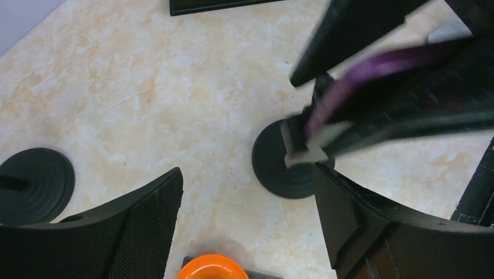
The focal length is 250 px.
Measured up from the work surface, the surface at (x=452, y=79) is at 284 mm.
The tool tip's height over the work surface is 199 mm.
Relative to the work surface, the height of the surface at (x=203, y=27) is 0 mm.
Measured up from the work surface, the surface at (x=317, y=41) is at 253 mm.
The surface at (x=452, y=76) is 284 mm above the work surface.
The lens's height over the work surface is 347 mm.
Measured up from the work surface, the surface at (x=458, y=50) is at 287 mm.
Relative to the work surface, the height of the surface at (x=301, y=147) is 216 mm.
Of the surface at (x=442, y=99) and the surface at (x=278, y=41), the surface at (x=278, y=41) is lower.
